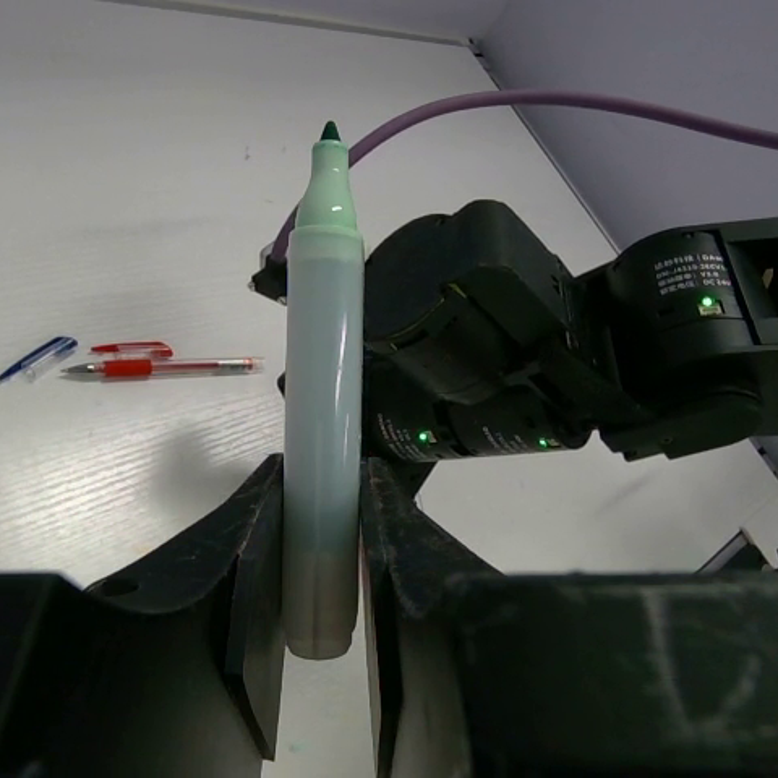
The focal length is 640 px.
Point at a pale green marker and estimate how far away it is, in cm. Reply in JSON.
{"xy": [326, 247], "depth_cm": 11.7}
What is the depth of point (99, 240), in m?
0.445
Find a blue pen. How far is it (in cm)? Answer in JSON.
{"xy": [60, 347], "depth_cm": 39.0}
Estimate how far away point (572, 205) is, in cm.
79.5
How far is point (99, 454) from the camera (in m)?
0.376
